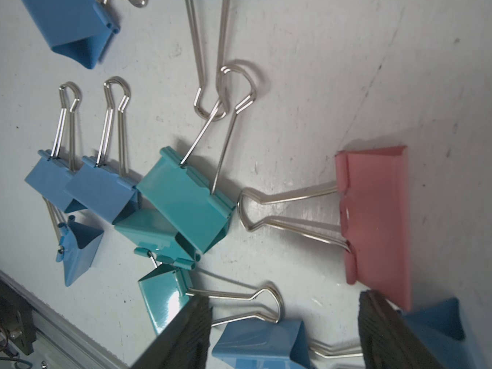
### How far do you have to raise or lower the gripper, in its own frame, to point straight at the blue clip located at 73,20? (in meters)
0.092 m up

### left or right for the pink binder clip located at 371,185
Right

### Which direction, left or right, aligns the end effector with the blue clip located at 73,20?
Left

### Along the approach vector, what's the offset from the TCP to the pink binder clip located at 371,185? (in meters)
Around 0.011 m

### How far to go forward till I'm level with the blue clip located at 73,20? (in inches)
Around 3.1 in

